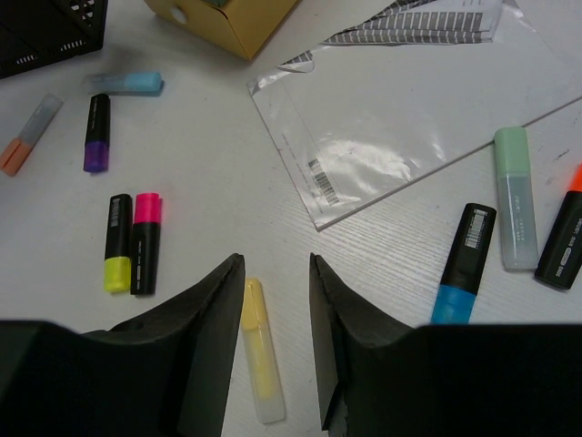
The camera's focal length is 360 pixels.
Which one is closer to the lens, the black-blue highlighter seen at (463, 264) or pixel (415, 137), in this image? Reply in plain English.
Looking at the black-blue highlighter seen at (463, 264) and pixel (415, 137), the camera sits closer to the black-blue highlighter seen at (463, 264).
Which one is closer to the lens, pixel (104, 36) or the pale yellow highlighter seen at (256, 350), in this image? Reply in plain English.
Looking at pixel (104, 36) and the pale yellow highlighter seen at (256, 350), the camera sits closer to the pale yellow highlighter seen at (256, 350).
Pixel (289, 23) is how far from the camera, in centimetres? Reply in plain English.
Pixel (289, 23) has a depth from the camera of 40.9 centimetres.
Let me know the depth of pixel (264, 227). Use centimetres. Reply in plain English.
The z-distance from the camera to pixel (264, 227) is 34.5 centimetres.
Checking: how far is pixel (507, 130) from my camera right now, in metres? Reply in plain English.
Measured from the camera, pixel (507, 130) is 0.295 metres away.
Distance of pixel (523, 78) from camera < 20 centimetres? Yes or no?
No.
